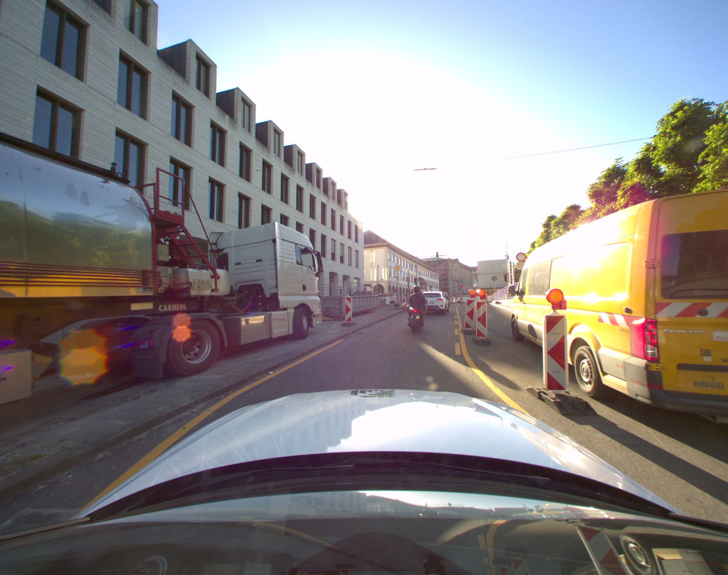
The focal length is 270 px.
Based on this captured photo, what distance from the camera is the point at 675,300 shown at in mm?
2771

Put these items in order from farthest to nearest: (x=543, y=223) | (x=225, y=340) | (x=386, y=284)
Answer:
(x=386, y=284) → (x=543, y=223) → (x=225, y=340)

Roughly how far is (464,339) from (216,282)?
6747 mm

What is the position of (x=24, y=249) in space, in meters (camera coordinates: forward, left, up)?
(3.07, 3.88, 0.40)

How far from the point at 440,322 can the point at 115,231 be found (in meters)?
11.6

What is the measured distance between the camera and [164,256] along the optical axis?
4971 millimetres

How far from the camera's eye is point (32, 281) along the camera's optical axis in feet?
10.2

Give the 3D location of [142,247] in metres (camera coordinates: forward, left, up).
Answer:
(4.35, 3.62, 0.60)

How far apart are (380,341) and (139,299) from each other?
560cm

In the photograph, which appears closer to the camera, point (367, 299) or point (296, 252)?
point (296, 252)

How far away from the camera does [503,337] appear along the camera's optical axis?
848 cm

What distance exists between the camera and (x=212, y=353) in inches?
206

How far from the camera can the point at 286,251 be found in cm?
792

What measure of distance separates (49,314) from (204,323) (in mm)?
1908

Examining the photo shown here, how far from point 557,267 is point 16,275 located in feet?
25.2

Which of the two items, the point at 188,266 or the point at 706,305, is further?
the point at 188,266

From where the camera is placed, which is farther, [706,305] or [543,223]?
[543,223]

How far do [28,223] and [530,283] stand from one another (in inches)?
337

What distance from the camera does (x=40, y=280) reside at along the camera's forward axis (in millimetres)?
3179

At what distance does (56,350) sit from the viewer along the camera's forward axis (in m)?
3.26

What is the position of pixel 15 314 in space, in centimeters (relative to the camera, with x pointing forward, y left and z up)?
(326, 424, -33)

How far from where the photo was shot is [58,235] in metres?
3.30

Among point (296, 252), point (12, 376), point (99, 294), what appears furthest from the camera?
point (296, 252)
